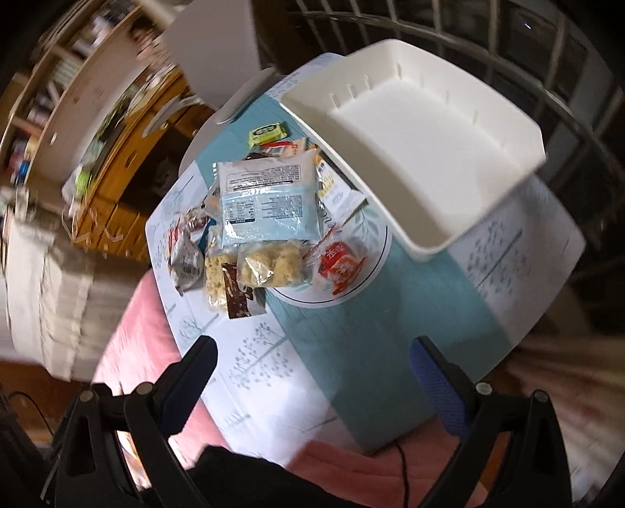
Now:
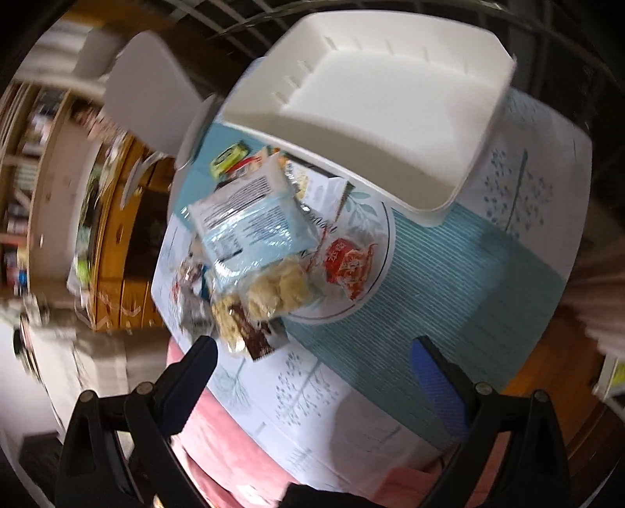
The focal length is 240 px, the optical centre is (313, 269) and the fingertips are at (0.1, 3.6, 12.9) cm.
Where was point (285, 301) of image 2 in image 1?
[276, 276]
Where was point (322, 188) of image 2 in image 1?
[342, 195]
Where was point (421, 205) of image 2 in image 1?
[417, 241]
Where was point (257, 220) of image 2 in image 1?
[277, 200]
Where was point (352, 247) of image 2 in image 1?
[349, 252]
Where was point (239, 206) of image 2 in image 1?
[266, 182]
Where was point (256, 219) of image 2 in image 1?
[276, 198]
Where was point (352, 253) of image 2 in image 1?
[348, 257]
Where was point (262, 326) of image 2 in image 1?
[247, 291]
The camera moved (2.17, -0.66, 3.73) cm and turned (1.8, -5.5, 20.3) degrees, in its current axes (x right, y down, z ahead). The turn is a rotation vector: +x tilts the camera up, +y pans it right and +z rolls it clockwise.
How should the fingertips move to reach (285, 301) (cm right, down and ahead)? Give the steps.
Same point in image 1: (276, 276)
Lens distortion: small
Without the rotation = (276, 276) rotated by (-1.8, 5.5, -20.3) degrees = (305, 292)
Shift in x = 305 - 285 = 20 px
Pixels from centre = 305 - 313 = -8 px
Depth = (focal length * move right - pixels from centre * move ahead) / shift = (240 * 2.17 - (-8) * 3.73) / 20 = (520.8 - (-29.84)) / 20 = 550.64 / 20 = 27.5 cm
Right of the camera = (x - centre x) * depth / focal length = (285 - 313) * 27.5 / 240 = -3.2 cm
Down from the camera = (y - centre y) * depth / focal length = (301 - 269) * 27.5 / 240 = 3.7 cm
Offset = (right, down, depth) - fingertips = (-3.2, 3.7, 27.5) - (0.1, 3.6, 12.9) = (-3.3, 0.1, 14.6) cm
Between the fingers? no
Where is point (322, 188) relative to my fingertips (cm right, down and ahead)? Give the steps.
Same point in image 1: (342, 195)
Lens distortion: small
Without the rotation = (342, 195) rotated by (-1.8, 5.5, -20.3) degrees = (338, 193)
Shift in x = 338 - 322 = 16 px
Pixels from centre = 338 - 313 = 25 px
Depth = (focal length * move right - pixels from centre * move ahead) / shift = (240 * 2.17 - 25 * 3.73) / 16 = (520.8 - 93.25) / 16 = 427.55 / 16 = 26.7 cm
Right of the camera ~ 0.9 cm
Down from the camera ~ -9.4 cm
Offset = (right, down, depth) - fingertips = (0.9, -9.4, 26.7) - (0.1, 3.6, 12.9) = (0.8, -13.0, 13.8) cm
Between the fingers? no
